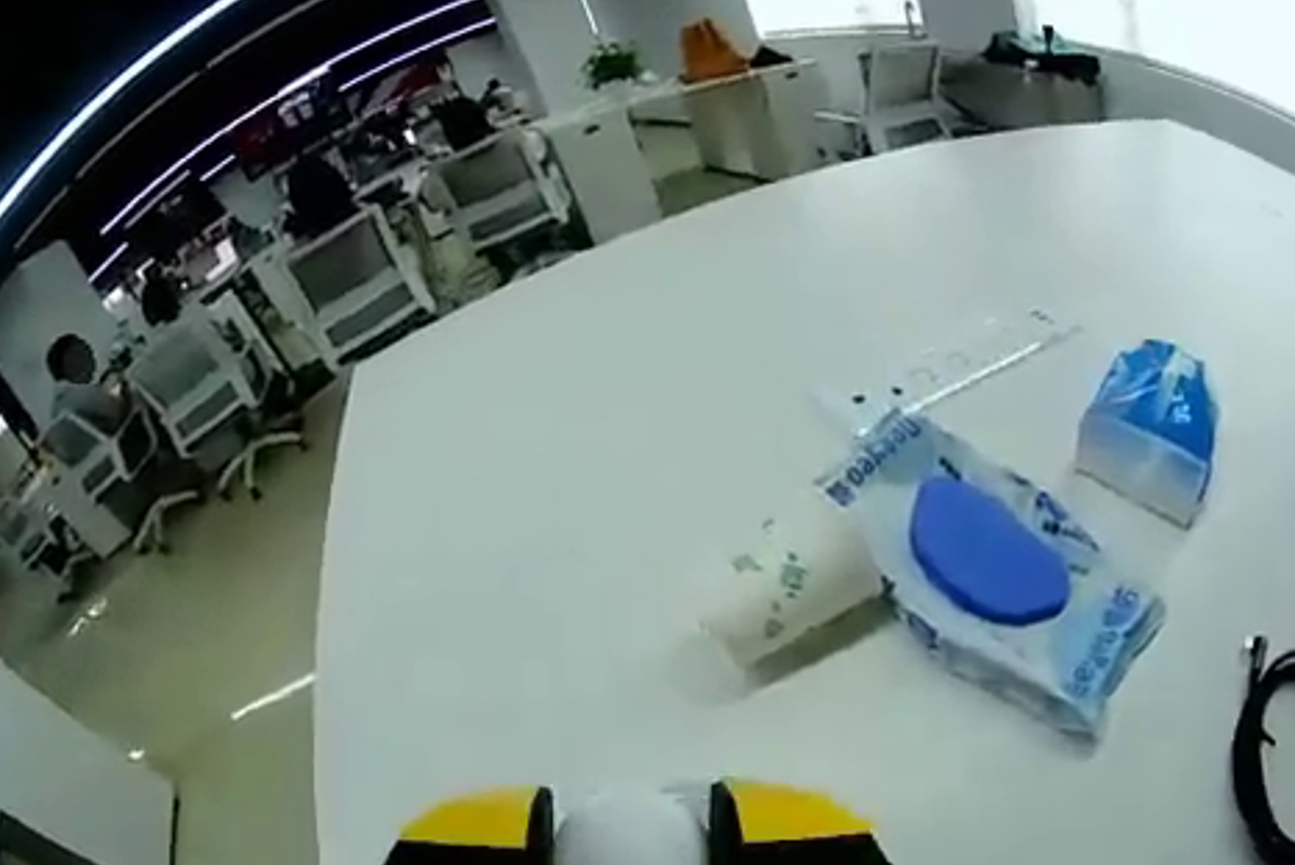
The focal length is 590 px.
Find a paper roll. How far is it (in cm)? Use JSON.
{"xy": [807, 571], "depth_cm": 28.0}
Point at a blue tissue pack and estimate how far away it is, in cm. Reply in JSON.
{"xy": [1065, 638], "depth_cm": 24.8}
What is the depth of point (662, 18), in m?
3.877
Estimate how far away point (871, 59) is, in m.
1.741
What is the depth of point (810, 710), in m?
0.287
